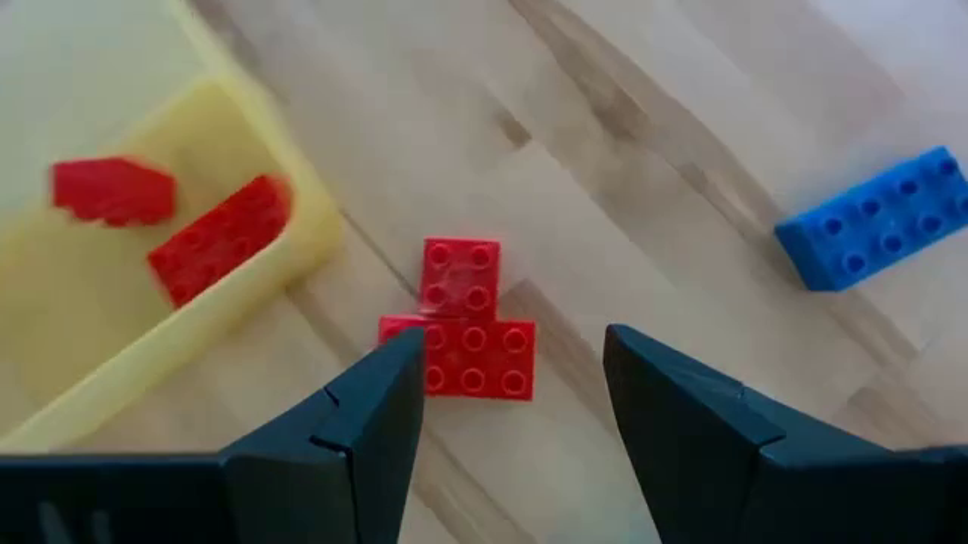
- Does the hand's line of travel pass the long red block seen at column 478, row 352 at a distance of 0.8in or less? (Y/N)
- N.
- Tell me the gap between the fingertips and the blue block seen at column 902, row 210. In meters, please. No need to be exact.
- approx 0.18m
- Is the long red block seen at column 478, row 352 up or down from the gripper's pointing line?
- Shift down.
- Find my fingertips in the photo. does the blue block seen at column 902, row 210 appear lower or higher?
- The blue block seen at column 902, row 210 is higher in the photo.
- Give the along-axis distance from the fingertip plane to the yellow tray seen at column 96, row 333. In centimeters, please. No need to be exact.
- Roughly 11cm.
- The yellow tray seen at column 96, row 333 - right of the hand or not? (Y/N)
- N.
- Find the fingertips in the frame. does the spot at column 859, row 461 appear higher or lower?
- In the frame, the spot at column 859, row 461 appears lower than the fingertips.
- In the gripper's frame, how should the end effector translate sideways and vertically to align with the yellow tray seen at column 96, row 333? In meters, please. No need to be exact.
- The gripper should go 0.19m to the left and 0.05m down.
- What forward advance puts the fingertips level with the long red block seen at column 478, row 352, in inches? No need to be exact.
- Roughly 3in ahead of the tips.
